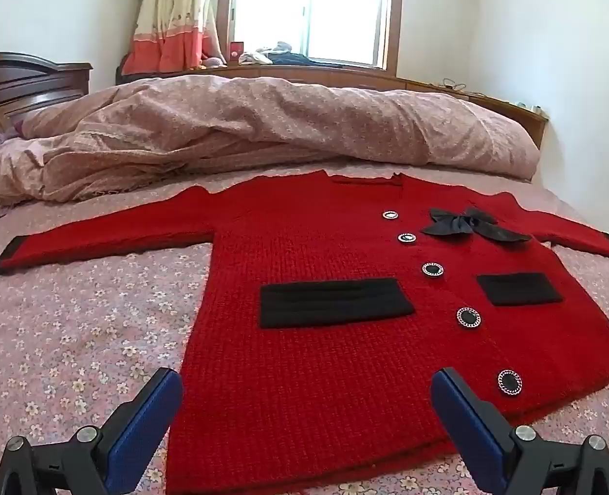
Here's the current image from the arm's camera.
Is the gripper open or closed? It is open.
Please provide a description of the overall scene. A red knitted garment with dark trim, round buttons and a black bow is spread out on a bed with a pink floral sheet. A rumpled pink duvet lies behind it, and a window with a patterned curtain beside it is visible in the background. Two gripper fingers with blue inner surfaces extend into view at the bottom.
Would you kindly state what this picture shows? The picture shows a red knitted garment laid out on a bed in front of an open gripper.
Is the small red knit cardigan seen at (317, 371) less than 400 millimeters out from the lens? Yep
